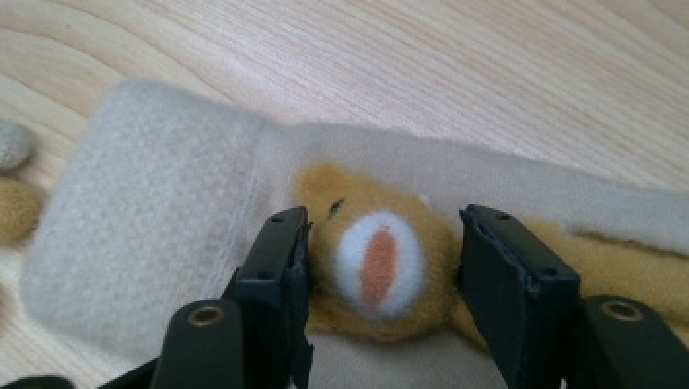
Question: Report the depth value at the point at column 421, row 30. No need to be exact.
Answer: Roughly 14 centimeters

Question: Is distance camera to the point at column 660, row 61 smaller than 30 centimeters? Answer yes or no.
Answer: Yes

Question: How far off is the point at column 421, row 30 from the point at column 417, row 343? No need to be exact.
Answer: Roughly 10 centimeters

